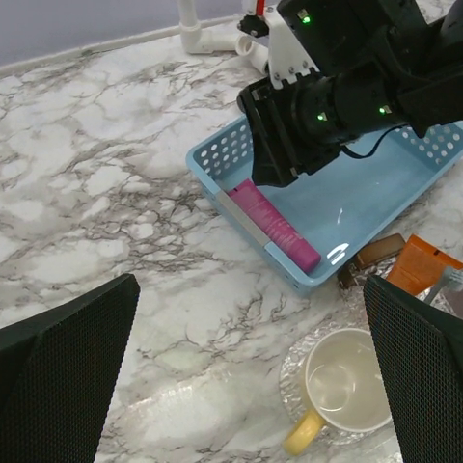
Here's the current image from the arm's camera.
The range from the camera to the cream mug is 39.1 cm.
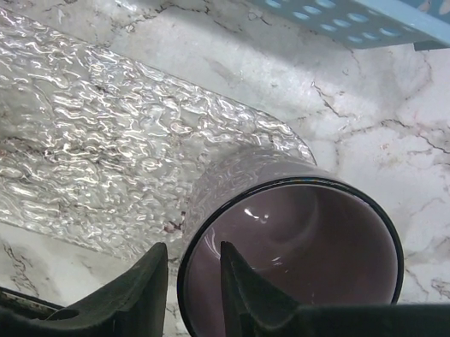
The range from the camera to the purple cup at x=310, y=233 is 20.5 cm.
